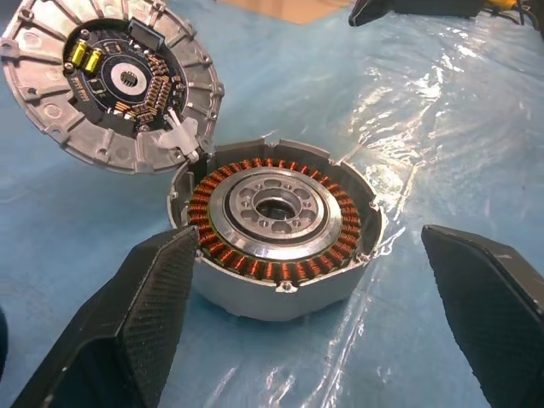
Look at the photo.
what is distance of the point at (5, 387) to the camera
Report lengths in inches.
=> 4.4 inches.
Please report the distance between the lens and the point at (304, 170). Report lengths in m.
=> 0.173 meters.
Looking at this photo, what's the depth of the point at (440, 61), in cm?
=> 42.7 centimeters.
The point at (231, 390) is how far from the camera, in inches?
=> 4.6 inches.
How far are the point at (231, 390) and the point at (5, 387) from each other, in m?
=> 0.075 meters.
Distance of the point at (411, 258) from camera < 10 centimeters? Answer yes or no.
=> No.
